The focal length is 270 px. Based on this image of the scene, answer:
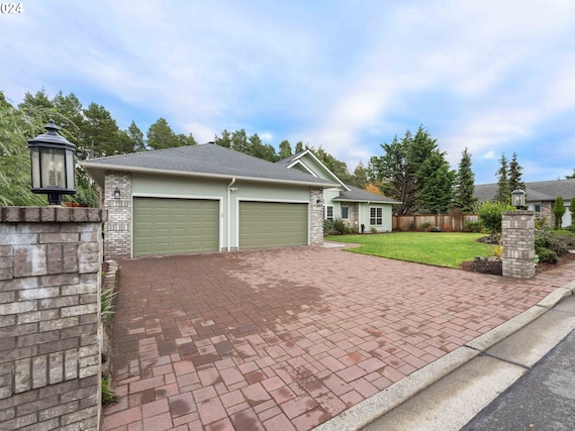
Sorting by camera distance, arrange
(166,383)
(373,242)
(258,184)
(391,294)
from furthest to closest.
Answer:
(373,242) → (258,184) → (391,294) → (166,383)

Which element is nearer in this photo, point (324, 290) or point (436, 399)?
point (436, 399)

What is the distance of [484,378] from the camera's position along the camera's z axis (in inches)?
94.9

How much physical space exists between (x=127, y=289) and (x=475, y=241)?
14.8 meters

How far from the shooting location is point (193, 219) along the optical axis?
9.65 meters

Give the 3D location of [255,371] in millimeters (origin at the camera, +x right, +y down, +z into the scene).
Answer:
(-299, 1478, 2526)

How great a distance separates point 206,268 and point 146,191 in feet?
12.4

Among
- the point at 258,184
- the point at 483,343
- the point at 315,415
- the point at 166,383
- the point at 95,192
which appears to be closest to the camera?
the point at 315,415

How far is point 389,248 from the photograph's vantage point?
10.6 meters

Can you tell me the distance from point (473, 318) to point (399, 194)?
28.3 metres

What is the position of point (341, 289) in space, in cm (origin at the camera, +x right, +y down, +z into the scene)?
(106, 145, 516)

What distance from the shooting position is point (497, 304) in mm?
4210

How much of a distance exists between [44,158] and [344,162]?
42328mm

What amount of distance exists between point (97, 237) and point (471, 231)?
77.2ft

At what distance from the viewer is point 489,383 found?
7.64 feet

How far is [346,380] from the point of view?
236 cm

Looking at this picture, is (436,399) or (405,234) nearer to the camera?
(436,399)

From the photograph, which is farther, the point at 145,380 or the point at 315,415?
the point at 145,380

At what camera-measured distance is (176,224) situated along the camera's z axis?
30.8 ft

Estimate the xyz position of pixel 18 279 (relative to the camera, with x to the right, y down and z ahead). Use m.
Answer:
(-1.48, 0.35, 1.54)

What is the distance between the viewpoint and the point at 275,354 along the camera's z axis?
2821 millimetres

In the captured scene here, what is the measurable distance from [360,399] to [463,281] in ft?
15.7

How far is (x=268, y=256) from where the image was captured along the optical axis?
9047mm
